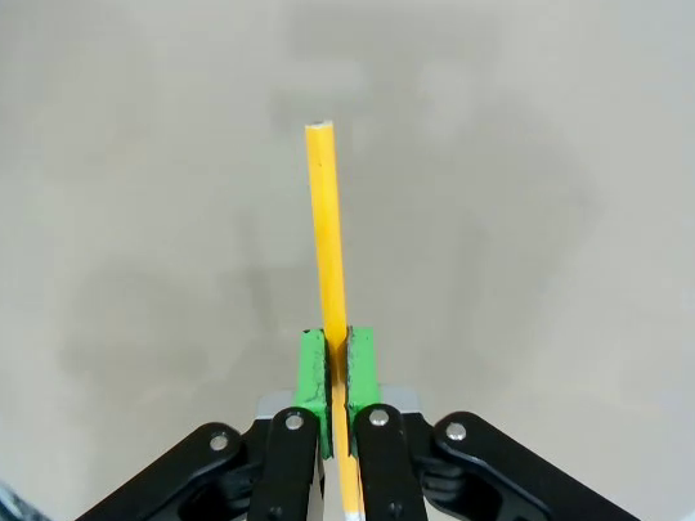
- the spot at pixel column 519, row 422 depth estimate: 0.224 m.
- depth at the spot at pixel column 539, row 445: 0.231 m.
- camera range to the spot at pixel column 134, row 389: 0.222 m.
- the spot at pixel column 516, row 426 observed depth: 0.225 m.
- estimated 3D distance, the spot at pixel column 134, row 389 to the spot at pixel column 373, row 197: 0.159 m.
- the spot at pixel column 373, row 197 range from camera: 0.180 m.
- distance the spot at pixel column 516, row 426 to the spot at pixel column 539, row 445: 0.024 m.
- the spot at pixel column 148, row 445 z distance from camera: 0.238 m.
